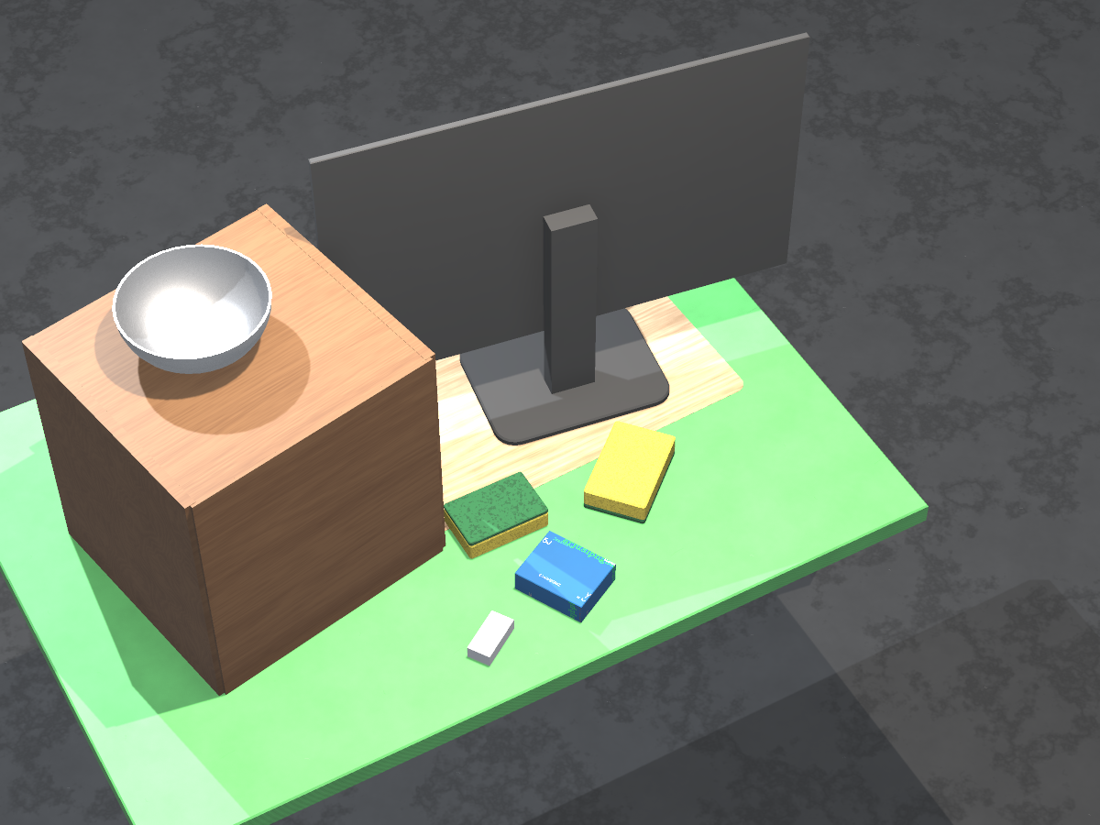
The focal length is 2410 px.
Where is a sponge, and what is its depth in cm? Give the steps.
Pixel: (496, 514)
Edges: (453, 533), (538, 496)
Span in pixels = √((538 - 453)² + (533 - 496)²) = 93 px
Physical span ≈ 10.6 cm
Depth = focal length × physical span / span in pixels = 2410 × 10.6 / 93 = 274.7 cm
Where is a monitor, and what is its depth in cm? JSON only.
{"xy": [571, 226], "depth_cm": 265.7}
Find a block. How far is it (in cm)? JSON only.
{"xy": [490, 638], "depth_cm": 261.0}
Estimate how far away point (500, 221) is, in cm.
264.9
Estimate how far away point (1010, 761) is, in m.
3.592
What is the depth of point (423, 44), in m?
4.670
